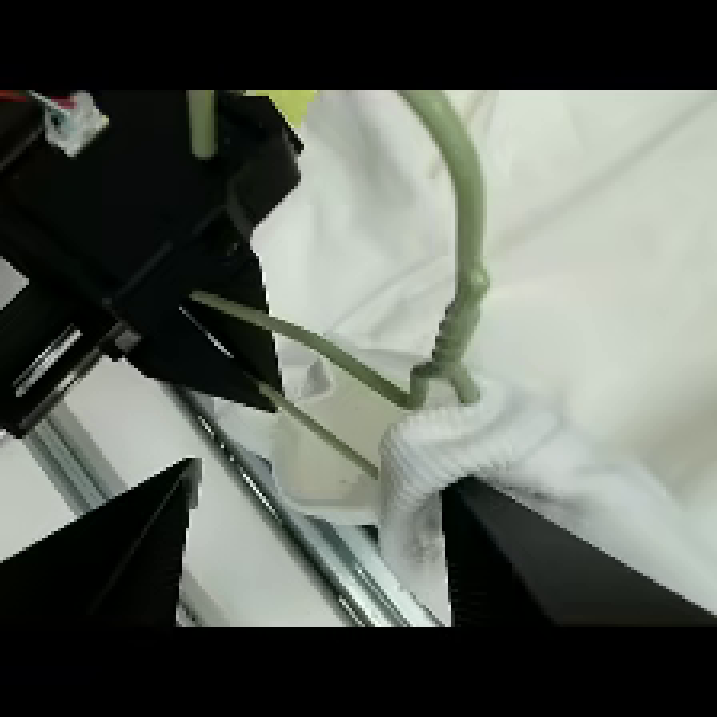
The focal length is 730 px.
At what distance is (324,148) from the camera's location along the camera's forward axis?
0.457 metres

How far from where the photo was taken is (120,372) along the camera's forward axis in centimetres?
50.2

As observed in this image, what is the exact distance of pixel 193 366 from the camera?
0.272 meters

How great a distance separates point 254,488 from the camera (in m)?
0.470

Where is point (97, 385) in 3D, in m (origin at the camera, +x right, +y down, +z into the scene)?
(-0.149, -0.005, 0.509)

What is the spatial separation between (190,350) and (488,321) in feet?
0.689

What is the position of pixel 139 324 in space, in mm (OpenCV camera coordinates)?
(-52, -21, 222)

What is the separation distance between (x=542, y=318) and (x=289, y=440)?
16.1 centimetres

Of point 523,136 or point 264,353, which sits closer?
point 264,353

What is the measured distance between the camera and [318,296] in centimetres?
44.7

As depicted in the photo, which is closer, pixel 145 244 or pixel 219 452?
pixel 145 244

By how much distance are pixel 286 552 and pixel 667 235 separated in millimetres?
285

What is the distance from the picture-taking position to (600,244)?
39.8 cm

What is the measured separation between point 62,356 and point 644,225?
310mm

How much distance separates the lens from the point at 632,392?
39.5 cm

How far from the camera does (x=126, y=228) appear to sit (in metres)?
0.212

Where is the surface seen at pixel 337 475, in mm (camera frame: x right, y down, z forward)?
(15, 47, 423)

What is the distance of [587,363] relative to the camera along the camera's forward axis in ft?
1.320

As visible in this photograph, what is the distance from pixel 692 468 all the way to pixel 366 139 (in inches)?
10.37

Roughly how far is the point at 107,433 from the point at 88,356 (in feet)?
0.908
